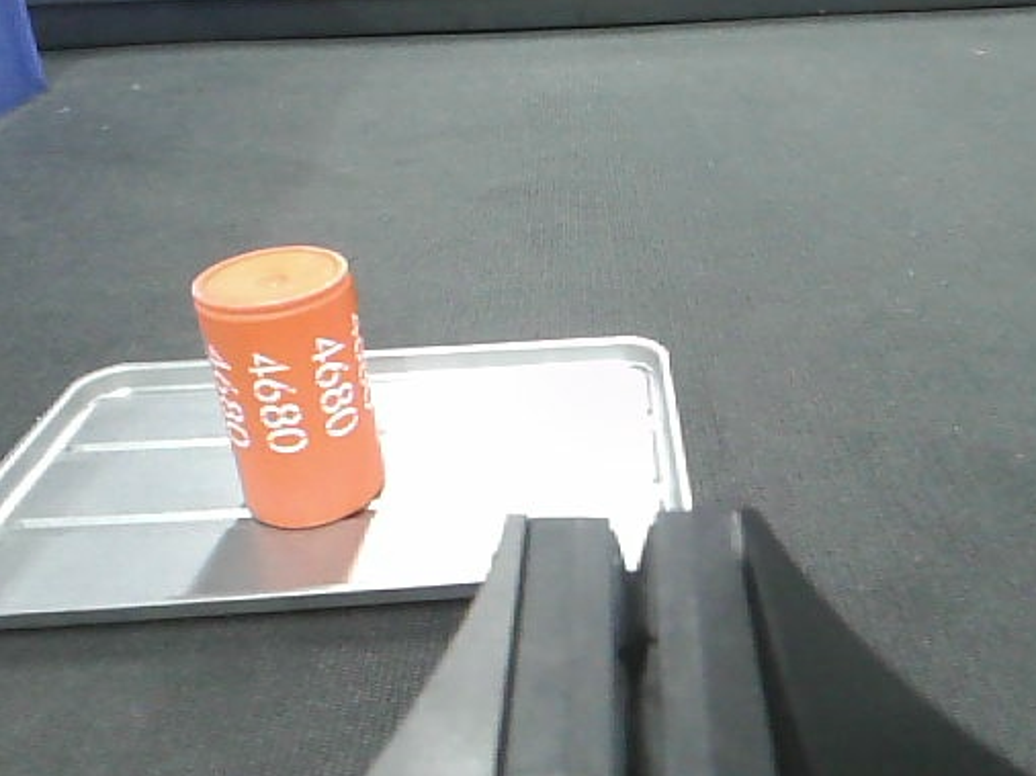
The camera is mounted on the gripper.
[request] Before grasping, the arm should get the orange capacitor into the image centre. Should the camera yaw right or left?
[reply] left
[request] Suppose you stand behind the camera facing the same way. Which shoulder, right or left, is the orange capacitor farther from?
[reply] right
